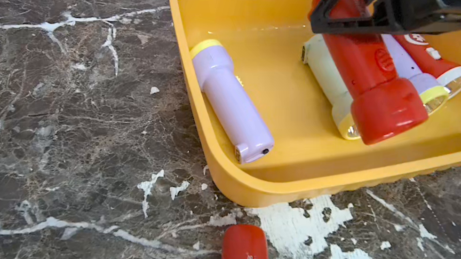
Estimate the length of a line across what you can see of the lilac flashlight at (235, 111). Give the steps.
Physical span ≈ 12.3 cm
Edges: (200, 42), (259, 157)
Span in the image = √((259 − 200)² + (157 − 42)²) = 129 px
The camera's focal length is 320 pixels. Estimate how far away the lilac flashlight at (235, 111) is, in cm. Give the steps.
Depth = focal length × physical span / span in the image = 320 × 12.3 / 129 = 30.5 cm
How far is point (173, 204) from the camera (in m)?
0.28
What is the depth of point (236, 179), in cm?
22.0
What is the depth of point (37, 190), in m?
0.27
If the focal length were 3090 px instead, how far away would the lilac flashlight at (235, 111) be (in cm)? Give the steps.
Depth = focal length × physical span / span in the image = 3090 × 12.3 / 129 = 294.6 cm
